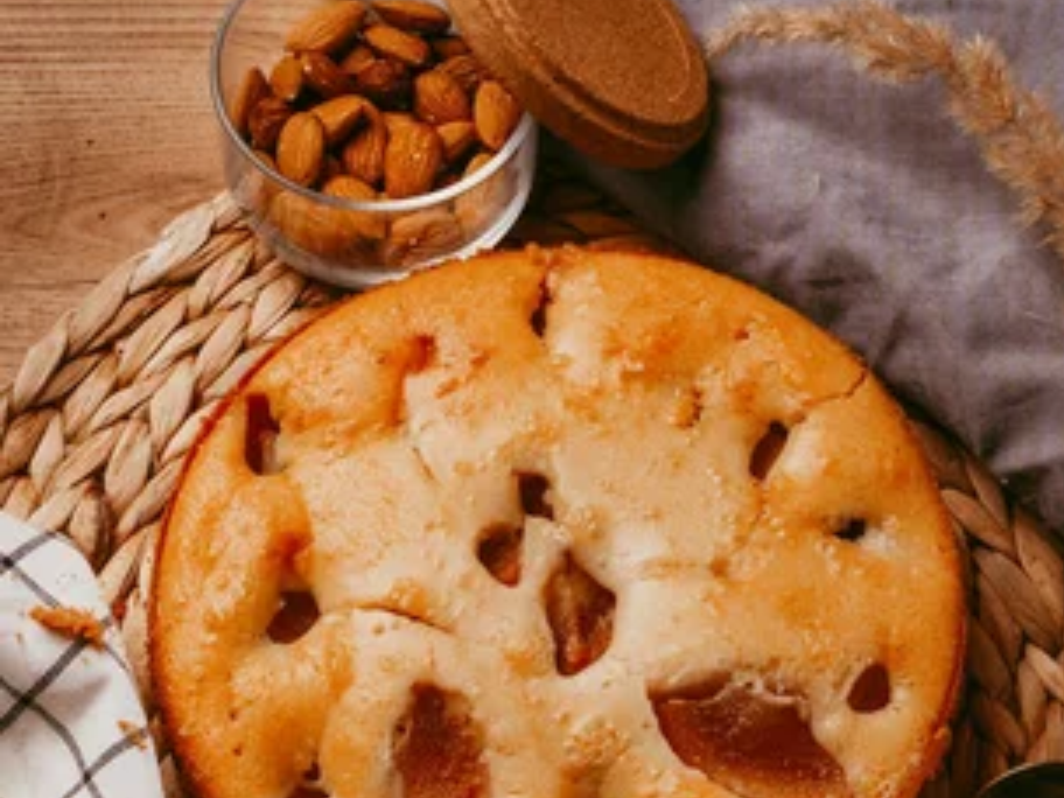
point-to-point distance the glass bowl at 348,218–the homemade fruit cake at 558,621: 11.2 centimeters
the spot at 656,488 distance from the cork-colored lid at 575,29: 11.6 centimeters
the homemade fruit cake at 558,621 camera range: 79.1 centimeters
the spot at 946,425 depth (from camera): 84.4 centimeters
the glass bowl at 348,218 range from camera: 82.1 centimeters
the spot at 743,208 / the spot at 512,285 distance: 6.8 centimeters
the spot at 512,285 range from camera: 81.1 centimeters
